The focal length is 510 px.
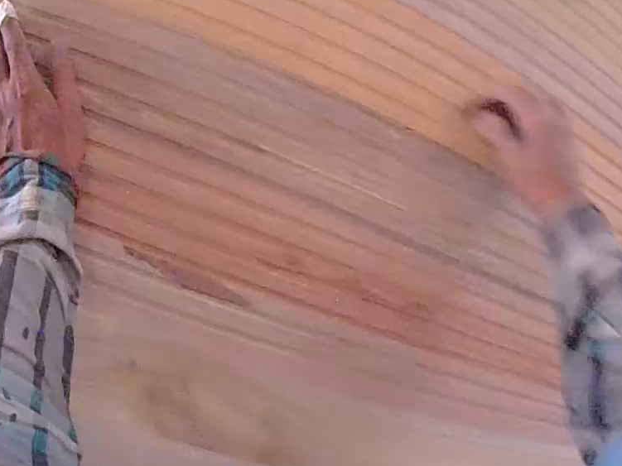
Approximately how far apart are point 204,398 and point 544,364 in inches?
15.03

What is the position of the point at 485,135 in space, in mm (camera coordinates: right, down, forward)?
(173, -96, 479)

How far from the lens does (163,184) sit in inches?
16.73

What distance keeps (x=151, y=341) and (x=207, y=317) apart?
0.058 meters

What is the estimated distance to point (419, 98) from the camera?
46.4 centimetres

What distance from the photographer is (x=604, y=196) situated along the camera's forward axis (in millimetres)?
522

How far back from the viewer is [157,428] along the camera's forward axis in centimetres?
45.9

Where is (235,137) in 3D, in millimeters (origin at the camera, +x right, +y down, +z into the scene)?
(-65, -82, 432)

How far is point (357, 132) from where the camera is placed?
458 millimetres

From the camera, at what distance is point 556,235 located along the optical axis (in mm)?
411

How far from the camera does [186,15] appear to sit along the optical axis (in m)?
0.403

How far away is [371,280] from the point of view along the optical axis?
479mm

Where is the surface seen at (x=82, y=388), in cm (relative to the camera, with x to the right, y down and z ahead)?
(-22.1, 15.2, 44.4)

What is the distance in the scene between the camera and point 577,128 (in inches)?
19.65

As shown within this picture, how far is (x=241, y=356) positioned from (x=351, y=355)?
10.6cm

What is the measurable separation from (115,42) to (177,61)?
58 millimetres
